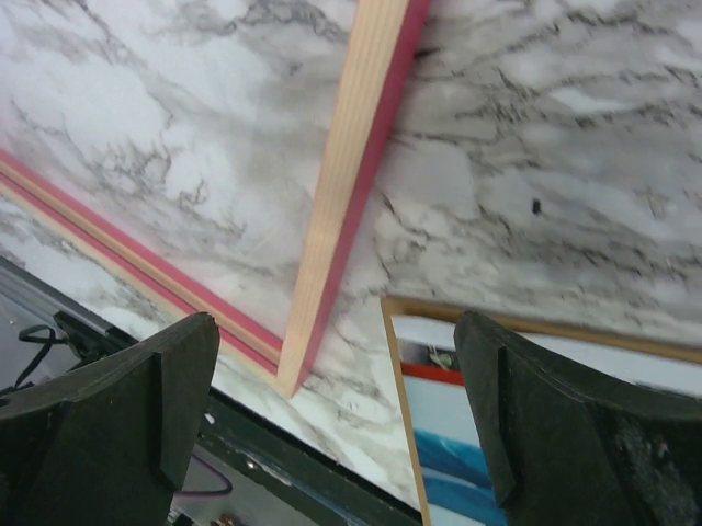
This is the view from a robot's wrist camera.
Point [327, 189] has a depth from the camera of 163 mm.
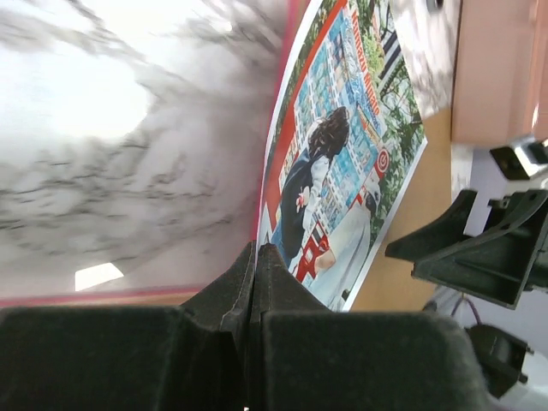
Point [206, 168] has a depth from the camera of 230 mm.
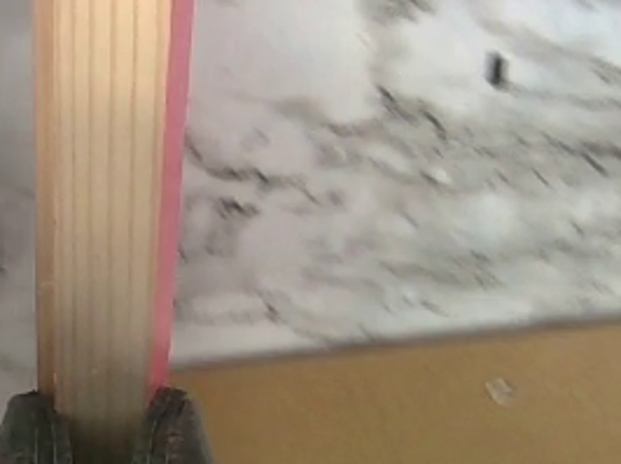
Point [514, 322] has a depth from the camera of 190 mm.
